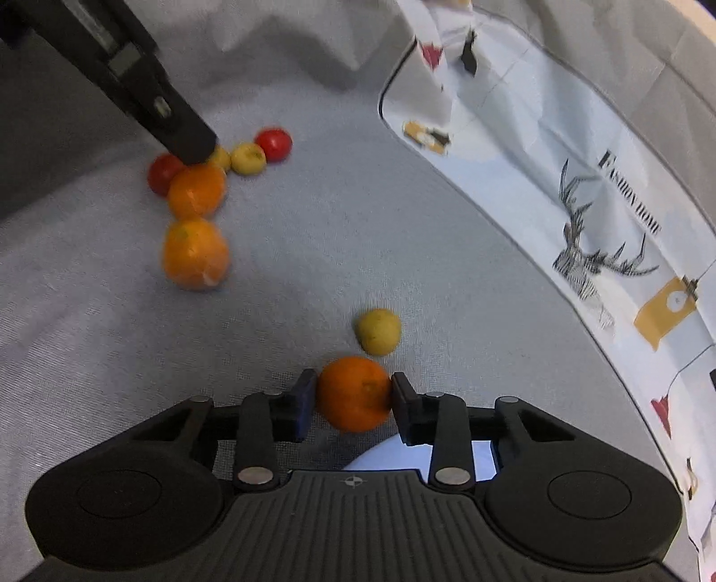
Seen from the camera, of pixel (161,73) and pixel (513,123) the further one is pixel (513,123).
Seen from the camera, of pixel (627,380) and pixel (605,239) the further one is pixel (605,239).
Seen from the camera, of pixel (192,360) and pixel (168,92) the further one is pixel (192,360).
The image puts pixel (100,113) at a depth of 155 millimeters.
